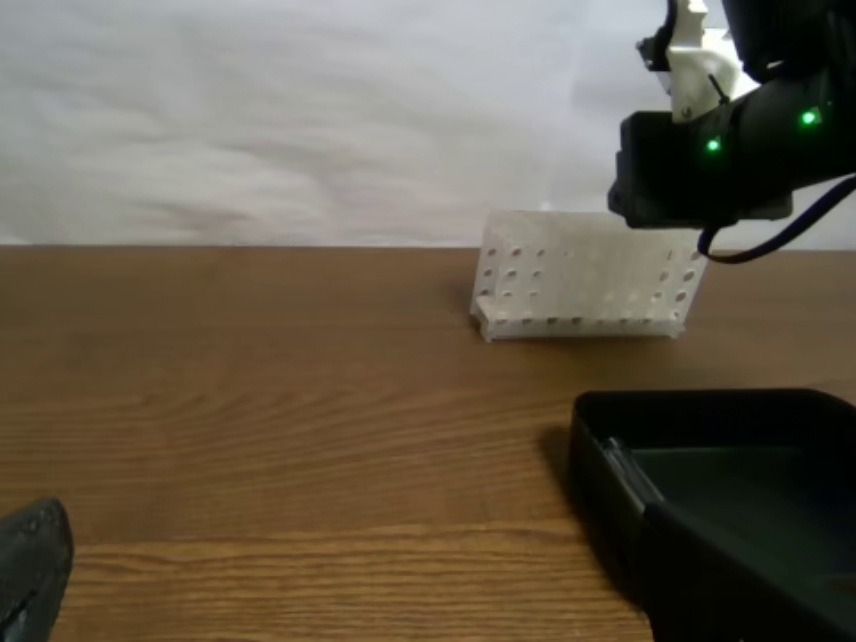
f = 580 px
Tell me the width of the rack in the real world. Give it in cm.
Around 10.5 centimeters.

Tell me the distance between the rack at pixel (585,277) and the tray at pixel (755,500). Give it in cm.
Around 19.9 centimeters.

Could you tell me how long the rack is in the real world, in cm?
Around 18.9 centimeters.

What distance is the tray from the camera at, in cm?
Around 33.6 centimeters.

